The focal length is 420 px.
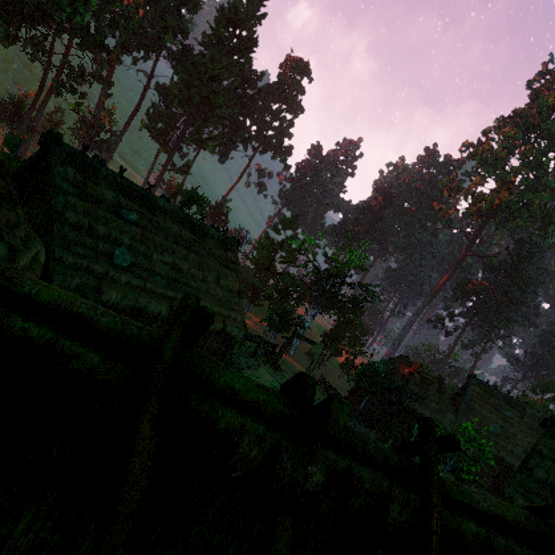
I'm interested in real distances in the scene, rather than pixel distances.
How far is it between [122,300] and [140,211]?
4.86 m

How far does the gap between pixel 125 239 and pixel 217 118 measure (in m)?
45.2

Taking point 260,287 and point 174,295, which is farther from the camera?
point 260,287

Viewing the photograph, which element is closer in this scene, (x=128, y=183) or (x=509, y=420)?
(x=128, y=183)

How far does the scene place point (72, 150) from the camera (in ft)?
60.2

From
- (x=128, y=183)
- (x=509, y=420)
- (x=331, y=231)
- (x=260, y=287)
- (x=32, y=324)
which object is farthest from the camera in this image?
(x=331, y=231)

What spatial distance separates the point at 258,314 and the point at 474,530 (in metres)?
54.8

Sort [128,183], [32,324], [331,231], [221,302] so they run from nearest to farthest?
[32,324], [128,183], [221,302], [331,231]

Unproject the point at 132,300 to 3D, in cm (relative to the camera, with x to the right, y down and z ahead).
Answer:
(-644, 108, 1853)

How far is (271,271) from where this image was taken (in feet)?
187

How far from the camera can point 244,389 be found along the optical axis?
119 inches

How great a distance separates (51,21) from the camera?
125ft

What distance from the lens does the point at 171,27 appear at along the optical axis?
50915 millimetres

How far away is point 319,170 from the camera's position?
76.0m

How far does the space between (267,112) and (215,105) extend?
1335 cm

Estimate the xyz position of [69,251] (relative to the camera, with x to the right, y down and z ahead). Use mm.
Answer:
(-8123, -951, 16513)

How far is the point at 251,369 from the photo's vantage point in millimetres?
30066

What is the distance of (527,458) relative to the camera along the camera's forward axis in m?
19.6

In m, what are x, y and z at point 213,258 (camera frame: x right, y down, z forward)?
(-3.81, -1.03, 25.07)

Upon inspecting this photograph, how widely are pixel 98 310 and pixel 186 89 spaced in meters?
58.1

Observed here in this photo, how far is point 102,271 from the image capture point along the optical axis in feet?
57.3

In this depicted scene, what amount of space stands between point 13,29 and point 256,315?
38556mm
